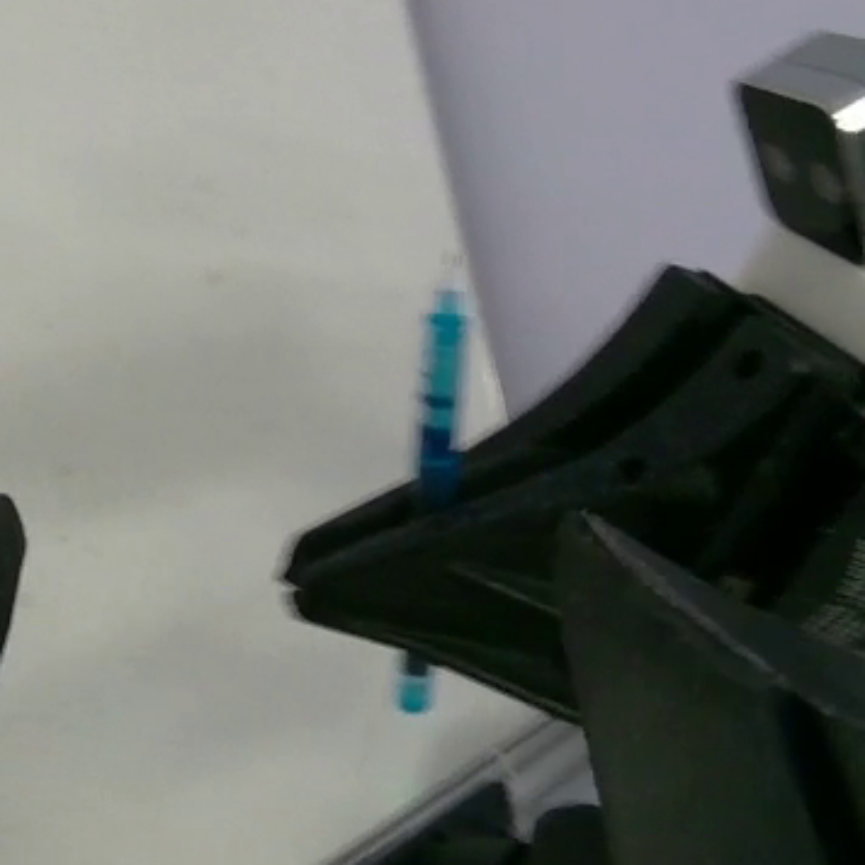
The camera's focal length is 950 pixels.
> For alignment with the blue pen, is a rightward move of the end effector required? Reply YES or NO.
YES
